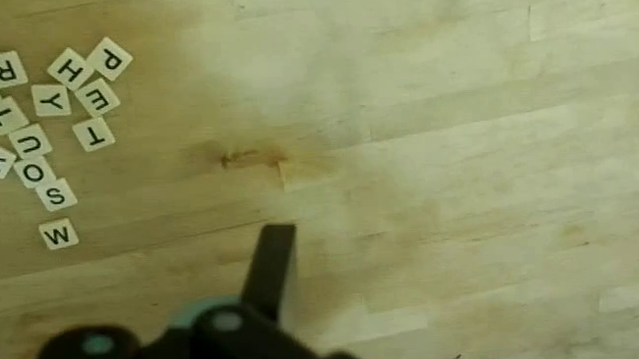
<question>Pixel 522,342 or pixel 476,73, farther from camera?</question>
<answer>pixel 522,342</answer>
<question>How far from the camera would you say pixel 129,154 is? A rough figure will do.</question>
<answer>44 centimeters</answer>
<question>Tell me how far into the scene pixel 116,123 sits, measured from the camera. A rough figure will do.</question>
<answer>43 centimeters</answer>
